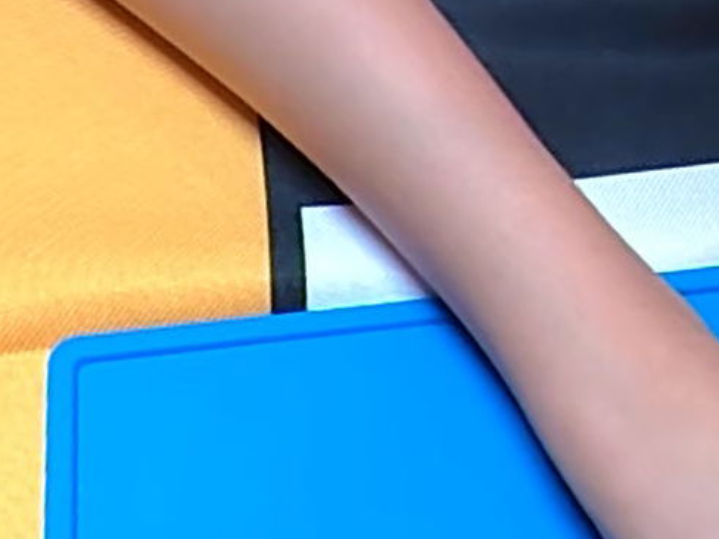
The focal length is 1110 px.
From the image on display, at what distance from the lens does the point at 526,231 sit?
0.643ft

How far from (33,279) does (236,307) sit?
45 millimetres

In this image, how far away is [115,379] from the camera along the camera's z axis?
9.31 inches

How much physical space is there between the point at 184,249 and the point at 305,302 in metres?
0.029

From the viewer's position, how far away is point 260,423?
0.235m

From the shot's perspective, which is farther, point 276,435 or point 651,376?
point 276,435

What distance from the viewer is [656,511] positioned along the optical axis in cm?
18.1

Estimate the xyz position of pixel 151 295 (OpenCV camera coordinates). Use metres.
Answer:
(-0.044, 0.005, 0.243)

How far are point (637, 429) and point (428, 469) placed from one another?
2.30 inches

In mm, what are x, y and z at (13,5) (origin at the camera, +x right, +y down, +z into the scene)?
(-88, -68, 291)

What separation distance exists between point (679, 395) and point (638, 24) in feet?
0.419

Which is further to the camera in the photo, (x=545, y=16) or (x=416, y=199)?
(x=545, y=16)

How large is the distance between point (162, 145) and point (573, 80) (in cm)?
10.1

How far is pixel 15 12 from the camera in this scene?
0.289 metres

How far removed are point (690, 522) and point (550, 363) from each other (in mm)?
34

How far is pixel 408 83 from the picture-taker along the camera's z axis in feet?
0.687

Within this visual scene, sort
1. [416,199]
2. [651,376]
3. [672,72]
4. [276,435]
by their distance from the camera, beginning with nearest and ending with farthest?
[651,376] → [416,199] → [276,435] → [672,72]

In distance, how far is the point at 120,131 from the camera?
10.55 inches

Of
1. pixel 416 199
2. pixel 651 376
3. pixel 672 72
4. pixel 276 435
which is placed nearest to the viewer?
pixel 651 376

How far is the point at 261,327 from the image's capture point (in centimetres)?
23.9

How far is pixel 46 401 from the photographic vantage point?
234 mm

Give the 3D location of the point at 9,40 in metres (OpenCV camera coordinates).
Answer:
(-0.087, -0.057, 0.284)
